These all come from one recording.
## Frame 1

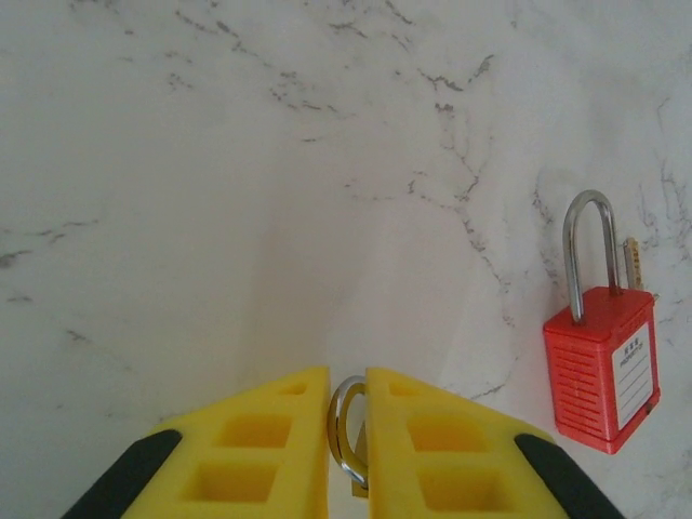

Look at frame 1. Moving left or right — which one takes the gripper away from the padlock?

left

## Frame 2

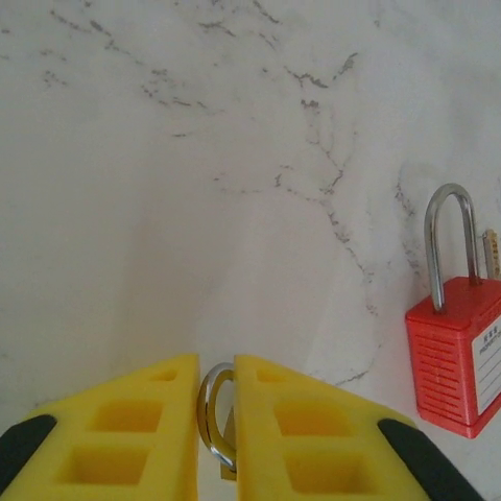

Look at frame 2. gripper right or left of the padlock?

left

